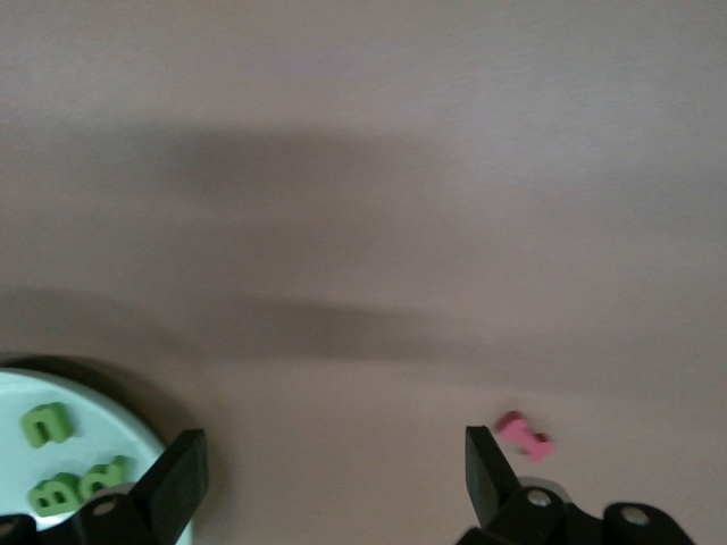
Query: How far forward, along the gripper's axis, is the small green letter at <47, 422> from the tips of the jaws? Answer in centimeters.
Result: approximately 9cm
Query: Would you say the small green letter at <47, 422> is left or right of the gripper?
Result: left
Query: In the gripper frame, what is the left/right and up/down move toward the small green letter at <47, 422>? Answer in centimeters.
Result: 17cm left; 4cm down
